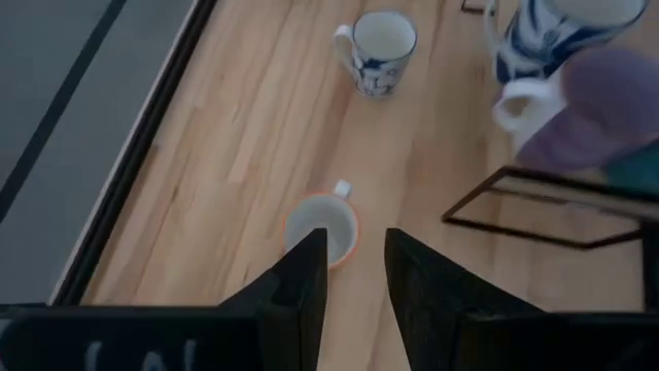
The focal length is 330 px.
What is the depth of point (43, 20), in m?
1.65
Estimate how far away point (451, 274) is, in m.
0.07
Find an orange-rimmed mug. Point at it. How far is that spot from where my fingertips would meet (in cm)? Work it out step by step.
Where the fingertips would meet: at (363, 247), depth ≈ 11.0 cm
Orange-rimmed mug: at (323, 210), depth ≈ 38.1 cm
Ahead = object depth - fingertip depth = 38.1 - 11.0 = 27.1 cm
Right of the fingertips ≈ -2.0 cm
Down from the fingertips ≈ 0.5 cm
Total distance = √(ahead² + right² + down²) = √(27.1² + (-2.0)² + 0.5²) = 27.2 cm
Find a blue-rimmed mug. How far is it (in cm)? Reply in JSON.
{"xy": [381, 35], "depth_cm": 46.7}
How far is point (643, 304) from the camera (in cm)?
44.0
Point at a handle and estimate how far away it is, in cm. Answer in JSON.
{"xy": [525, 88], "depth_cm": 27.2}
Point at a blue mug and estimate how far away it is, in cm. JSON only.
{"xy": [554, 26], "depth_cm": 28.6}
